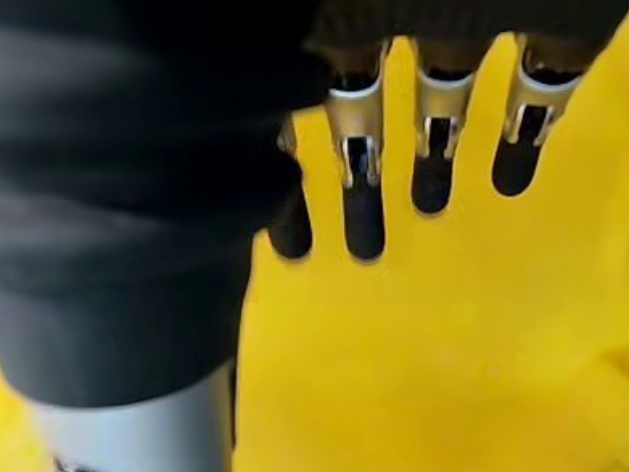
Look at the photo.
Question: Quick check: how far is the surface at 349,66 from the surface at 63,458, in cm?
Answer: 8.5

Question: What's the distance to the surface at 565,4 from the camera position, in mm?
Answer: 70

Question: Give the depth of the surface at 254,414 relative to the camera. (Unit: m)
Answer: 0.194

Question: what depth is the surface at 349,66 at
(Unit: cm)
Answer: 10.5

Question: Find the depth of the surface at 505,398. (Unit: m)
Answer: 0.243

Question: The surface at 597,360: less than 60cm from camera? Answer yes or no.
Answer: Yes

